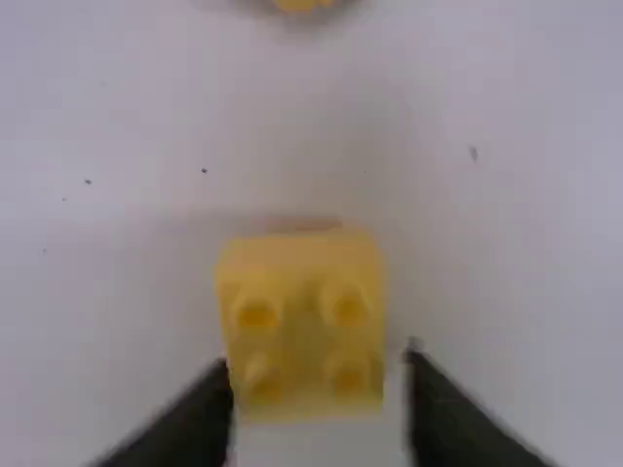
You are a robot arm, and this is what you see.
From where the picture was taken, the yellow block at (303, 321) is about 7.2 cm away.
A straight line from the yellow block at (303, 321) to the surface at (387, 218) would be 3.7 cm long.
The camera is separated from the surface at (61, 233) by 10.4 cm.
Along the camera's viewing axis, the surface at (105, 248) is 10.4 cm out.
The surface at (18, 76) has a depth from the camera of 9.3 cm.
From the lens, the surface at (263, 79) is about 8.8 cm away.
